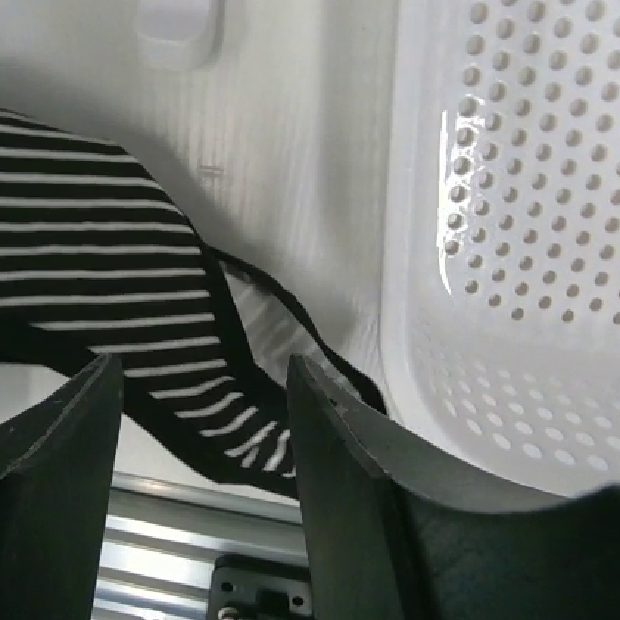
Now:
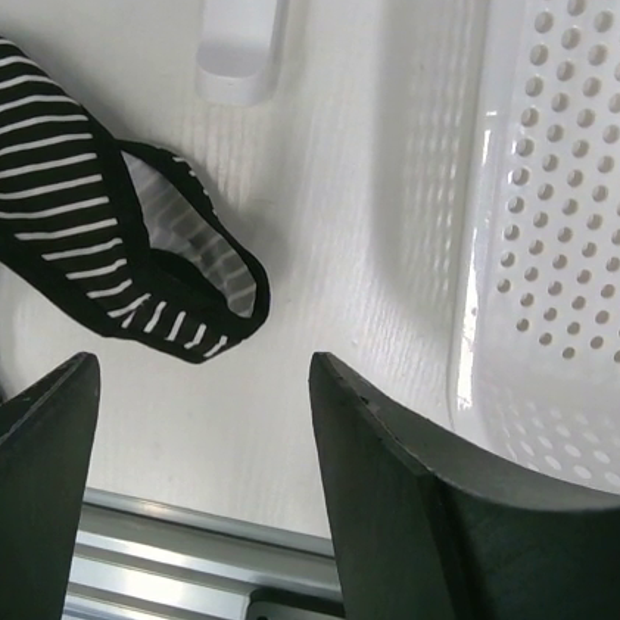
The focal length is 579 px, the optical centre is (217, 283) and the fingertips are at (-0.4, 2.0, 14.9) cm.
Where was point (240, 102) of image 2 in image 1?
[181, 65]
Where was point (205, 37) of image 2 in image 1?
[143, 3]
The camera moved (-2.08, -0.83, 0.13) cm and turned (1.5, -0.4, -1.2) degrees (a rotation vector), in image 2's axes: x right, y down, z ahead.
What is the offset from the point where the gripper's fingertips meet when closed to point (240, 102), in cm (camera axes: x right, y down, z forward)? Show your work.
Same point in image 1: (181, 65)
Lens distortion: small
Without the rotation = (181, 65) rotated by (-1.5, 0.4, 1.2) degrees = (190, 82)
Shift in x = 190 − 240 = -50 px
Pixels from centre = 190 − 217 = -27 px
Depth = (focal length × move right − pixels from centre × move ahead) ÷ shift = (579 × (-2.08) − (-27) × 0.13) ÷ (-50) = (-1204.32 − (-3.51)) ÷ (-50) = -1200.81 ÷ (-50) = 24.0 cm
Right of the camera = (x − centre x) × depth ÷ focal length = (240 − 217) × 24.0 ÷ 579 = 1.0 cm
Down from the camera = (y − centre y) × depth ÷ focal length = (102 − 283) × 24.0 ÷ 579 = -7.5 cm
Offset = (right, down, depth) − fingertips = (1.0, -7.5, 24.0) − (-0.4, 2.0, 14.9) = (1.4, -9.5, 9.1) cm
Is that point where the fingertips would close? no
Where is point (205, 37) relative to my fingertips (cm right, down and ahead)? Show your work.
Same point in image 1: (143, 3)
Lens distortion: small
Without the rotation = (143, 3) rotated by (-1.5, 0.4, 1.2) degrees = (154, 20)
Shift in x = 154 − 205 = -51 px
Pixels from centre = 154 − 217 = -63 px
Depth = (focal length × move right − pixels from centre × move ahead) ÷ shift = (579 × (-2.08) − (-63) × 0.13) ÷ (-51) = (-1204.32 − (-8.19)) ÷ (-51) = -1196.13 ÷ (-51) = 23.5 cm
Right of the camera = (x − centre x) × depth ÷ focal length = (205 − 217) × 23.5 ÷ 579 = -0.5 cm
Down from the camera = (y − centre y) × depth ÷ focal length = (37 − 283) × 23.5 ÷ 579 = -10.0 cm
Offset = (right, down, depth) − fingertips = (-0.5, -10.0, 23.5) − (-0.4, 2.0, 14.9) = (-0.1, -12.0, 8.6) cm
Is that point where the fingertips would close? no
